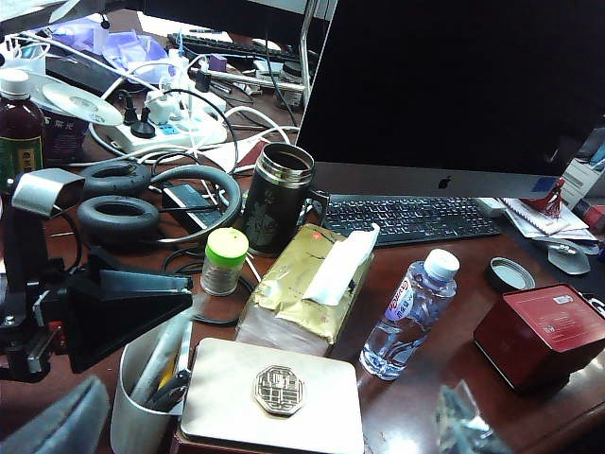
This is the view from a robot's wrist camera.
Which way and how far, horizontally and vertically, to line the fingers up with the white ribbed pen holder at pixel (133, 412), in inches? Count right and up as positive. Answer: [-5.0, -8.4]
How big is the gap between the gripper tips and the tan emblem lid, in inches? Answer: 11.7
Approach-axis distance from fingertips to the white ribbed pen holder, please. In inches, please. Answer: 5.6
Given the gripper's current pointing direction, how far ahead of the fingertips is the tissue pack, in inches? Answer: 12.6
